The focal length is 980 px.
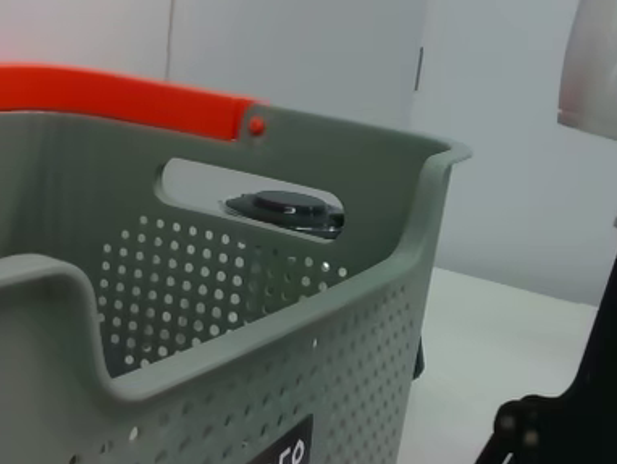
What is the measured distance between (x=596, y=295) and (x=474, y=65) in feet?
0.829

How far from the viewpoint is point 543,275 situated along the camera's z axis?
3.181 ft

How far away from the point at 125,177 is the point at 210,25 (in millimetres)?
182

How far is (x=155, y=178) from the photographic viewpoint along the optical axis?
0.528m

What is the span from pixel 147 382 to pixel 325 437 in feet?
0.407

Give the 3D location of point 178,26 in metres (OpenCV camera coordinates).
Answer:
(-0.084, -0.133, 0.641)

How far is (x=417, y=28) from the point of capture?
97.1 cm

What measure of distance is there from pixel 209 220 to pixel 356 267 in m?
0.089

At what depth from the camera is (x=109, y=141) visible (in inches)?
20.97

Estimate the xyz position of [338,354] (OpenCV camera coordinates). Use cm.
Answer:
(1.0, 4.2, 33.9)

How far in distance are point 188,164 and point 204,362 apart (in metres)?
0.454

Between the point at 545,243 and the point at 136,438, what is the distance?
773 mm

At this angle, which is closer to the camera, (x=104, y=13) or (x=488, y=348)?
(x=104, y=13)

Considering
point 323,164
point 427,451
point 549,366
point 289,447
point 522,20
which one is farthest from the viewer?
point 522,20

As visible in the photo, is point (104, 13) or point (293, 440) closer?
point (293, 440)

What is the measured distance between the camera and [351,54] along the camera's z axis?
2.823 feet

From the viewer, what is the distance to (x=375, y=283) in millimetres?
340

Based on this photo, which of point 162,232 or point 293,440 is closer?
point 293,440

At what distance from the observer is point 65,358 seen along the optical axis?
209mm

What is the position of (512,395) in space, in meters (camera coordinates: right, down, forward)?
(0.138, 0.110, 0.665)

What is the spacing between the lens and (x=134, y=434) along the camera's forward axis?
242 mm

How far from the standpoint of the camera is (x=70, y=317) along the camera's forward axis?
0.669 feet

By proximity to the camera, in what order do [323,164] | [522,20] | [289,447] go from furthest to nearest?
[522,20]
[323,164]
[289,447]
